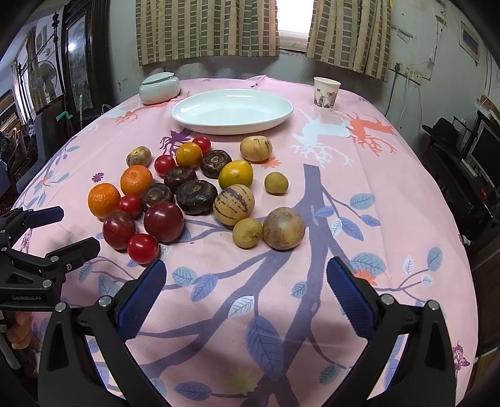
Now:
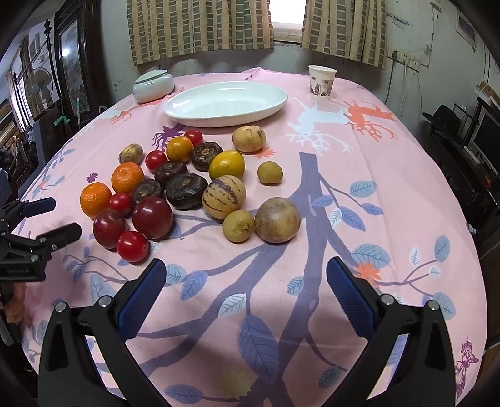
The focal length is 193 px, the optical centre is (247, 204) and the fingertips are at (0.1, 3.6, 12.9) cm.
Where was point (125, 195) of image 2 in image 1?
[134, 198]
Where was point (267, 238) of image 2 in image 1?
[274, 244]
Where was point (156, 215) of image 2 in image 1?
[168, 219]
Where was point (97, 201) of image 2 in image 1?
[106, 202]
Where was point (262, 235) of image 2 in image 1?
[270, 242]
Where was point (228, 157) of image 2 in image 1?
[238, 166]
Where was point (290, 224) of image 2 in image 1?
[296, 233]
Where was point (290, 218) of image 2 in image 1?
[296, 227]
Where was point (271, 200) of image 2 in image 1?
[278, 210]
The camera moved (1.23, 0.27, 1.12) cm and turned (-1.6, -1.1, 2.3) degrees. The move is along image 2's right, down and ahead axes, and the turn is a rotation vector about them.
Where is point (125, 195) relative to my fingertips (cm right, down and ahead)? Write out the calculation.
Match in image 1: (134, 198)
Lens distortion: too large to triangulate
Estimated depth: about 18.5 cm
Right of the camera: about -13.8 cm
Down from the camera: about -1.0 cm
From the fingertips = (right, down, depth) - fingertips = (-13.8, -1.0, 18.5) - (0.1, 3.6, 12.9) = (-13.9, -4.6, 5.6) cm
Between the fingers? no
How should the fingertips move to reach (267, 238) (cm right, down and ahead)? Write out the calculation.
Match in image 1: (274, 244)
Lens distortion: too large to triangulate
Estimated depth: about 16.0 cm
Right of the camera = (x - centre x) * depth / focal length = (267 - 247) * 16.0 / 193 = 1.7 cm
Down from the camera = (y - centre y) * depth / focal length = (238 - 204) * 16.0 / 193 = 2.8 cm
From the fingertips = (right, down, depth) - fingertips = (1.7, 2.8, 16.0) - (0.1, 3.6, 12.9) = (1.6, -0.8, 3.1) cm
Between the fingers? no
